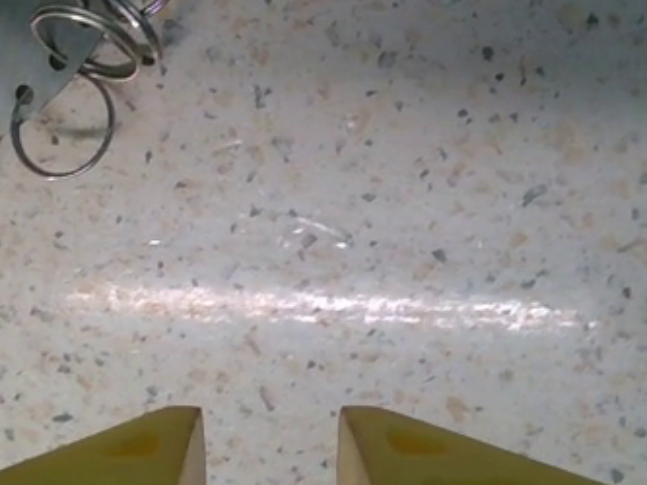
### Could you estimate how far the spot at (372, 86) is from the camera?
Roughly 5.6 inches

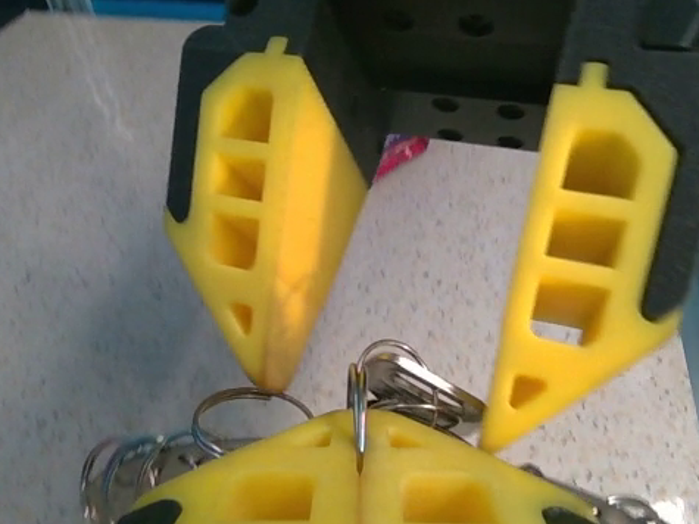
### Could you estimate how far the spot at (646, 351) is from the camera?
Roughly 3.4 inches

